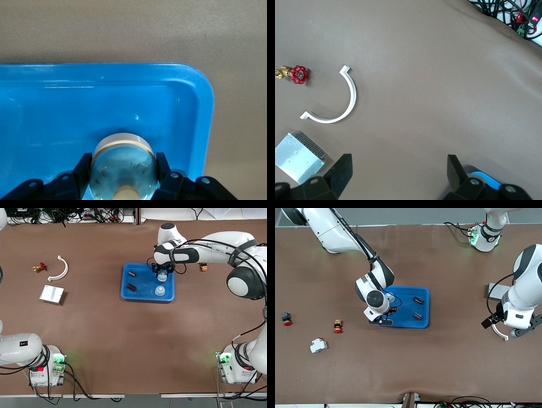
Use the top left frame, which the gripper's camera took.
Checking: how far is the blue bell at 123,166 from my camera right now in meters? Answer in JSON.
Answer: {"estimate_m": 0.122}
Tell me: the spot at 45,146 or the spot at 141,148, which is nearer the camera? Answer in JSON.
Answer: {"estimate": "spot at 141,148"}
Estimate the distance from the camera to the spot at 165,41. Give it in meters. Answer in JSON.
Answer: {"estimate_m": 0.150}
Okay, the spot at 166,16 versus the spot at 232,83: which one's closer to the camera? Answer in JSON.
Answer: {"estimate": "spot at 166,16"}
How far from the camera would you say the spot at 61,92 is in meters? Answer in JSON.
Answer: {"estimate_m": 0.159}
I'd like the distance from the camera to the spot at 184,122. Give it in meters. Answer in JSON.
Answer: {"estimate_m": 0.161}
